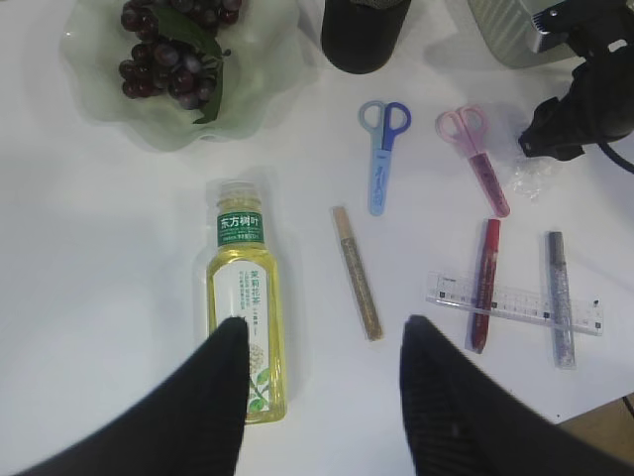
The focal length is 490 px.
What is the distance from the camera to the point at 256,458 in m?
0.424

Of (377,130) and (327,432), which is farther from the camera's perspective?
(377,130)

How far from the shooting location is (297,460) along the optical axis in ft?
1.397

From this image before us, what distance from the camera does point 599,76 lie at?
0.360 metres

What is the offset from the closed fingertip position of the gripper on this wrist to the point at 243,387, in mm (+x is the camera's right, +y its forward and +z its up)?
(-19, -11, -5)

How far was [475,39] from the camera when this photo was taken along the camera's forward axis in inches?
21.11

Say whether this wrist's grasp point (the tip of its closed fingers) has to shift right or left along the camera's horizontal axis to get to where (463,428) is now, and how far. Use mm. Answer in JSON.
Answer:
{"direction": "right", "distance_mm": 20}

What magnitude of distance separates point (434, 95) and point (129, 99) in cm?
30.9

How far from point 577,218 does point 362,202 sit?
0.715ft

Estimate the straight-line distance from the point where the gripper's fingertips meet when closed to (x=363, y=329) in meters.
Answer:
0.344

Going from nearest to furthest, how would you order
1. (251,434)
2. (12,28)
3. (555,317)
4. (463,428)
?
(463,428) → (251,434) → (555,317) → (12,28)

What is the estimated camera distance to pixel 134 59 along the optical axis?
0.457 metres

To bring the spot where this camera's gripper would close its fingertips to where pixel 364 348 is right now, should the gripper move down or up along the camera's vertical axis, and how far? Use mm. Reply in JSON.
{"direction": "down", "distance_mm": 86}

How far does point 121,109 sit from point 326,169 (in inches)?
7.90

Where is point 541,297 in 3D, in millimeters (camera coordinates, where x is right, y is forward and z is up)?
(213, 468, -73)

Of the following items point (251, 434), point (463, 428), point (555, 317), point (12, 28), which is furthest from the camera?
point (12, 28)

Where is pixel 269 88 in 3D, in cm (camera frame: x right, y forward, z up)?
(-4.7, 48.1, 13.1)

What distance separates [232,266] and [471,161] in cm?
26.7

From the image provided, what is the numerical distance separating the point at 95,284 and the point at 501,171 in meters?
0.410

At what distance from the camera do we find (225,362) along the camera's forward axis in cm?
9.4

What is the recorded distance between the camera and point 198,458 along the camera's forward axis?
0.076m

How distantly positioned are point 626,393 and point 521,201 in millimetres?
202

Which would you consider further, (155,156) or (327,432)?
(155,156)

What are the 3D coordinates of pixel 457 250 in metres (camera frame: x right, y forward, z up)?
(0.137, 0.479, -0.028)

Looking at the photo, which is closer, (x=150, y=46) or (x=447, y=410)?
(x=447, y=410)

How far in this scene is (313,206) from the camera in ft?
1.573

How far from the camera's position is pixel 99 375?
43.1 centimetres
